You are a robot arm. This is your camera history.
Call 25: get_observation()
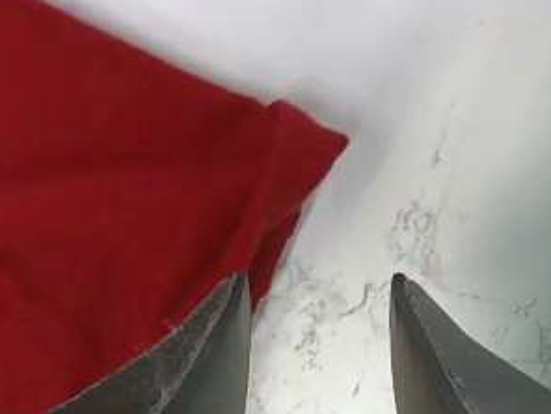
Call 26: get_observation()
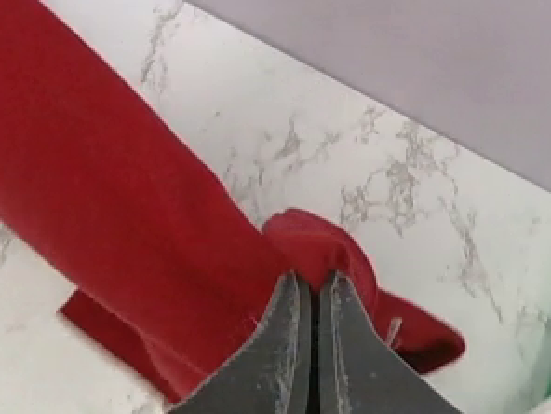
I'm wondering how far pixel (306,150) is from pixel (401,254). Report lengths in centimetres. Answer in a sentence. The 3D distance between pixel (401,254) and pixel (306,150) comes to 12.3 cm.
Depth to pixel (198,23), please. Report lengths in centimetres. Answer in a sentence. The distance from the camera to pixel (198,23) is 69.3 cm.
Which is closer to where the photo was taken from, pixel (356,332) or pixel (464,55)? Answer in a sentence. Between pixel (356,332) and pixel (464,55), the one closer to the camera is pixel (356,332).
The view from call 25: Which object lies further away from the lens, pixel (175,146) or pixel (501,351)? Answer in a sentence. Of pixel (175,146) and pixel (501,351), the more distant from the viewpoint is pixel (501,351).
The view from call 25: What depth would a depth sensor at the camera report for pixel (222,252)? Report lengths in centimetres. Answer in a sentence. The depth of pixel (222,252) is 21.6 cm.
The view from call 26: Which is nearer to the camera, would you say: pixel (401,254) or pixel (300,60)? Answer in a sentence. Of pixel (401,254) and pixel (300,60), the one in front from the camera's view is pixel (401,254).
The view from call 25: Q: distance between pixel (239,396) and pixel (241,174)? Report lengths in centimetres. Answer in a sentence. Taking depth into account, pixel (239,396) and pixel (241,174) are 9.1 cm apart.
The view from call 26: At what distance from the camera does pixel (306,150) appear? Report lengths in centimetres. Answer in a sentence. The distance between the lens and pixel (306,150) is 62.9 cm.
